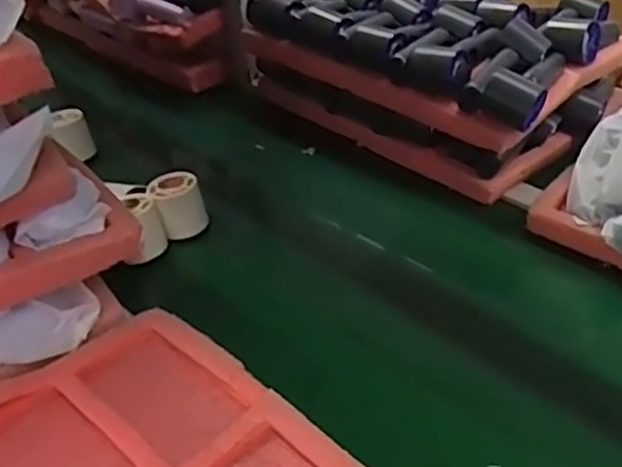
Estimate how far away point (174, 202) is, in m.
0.749
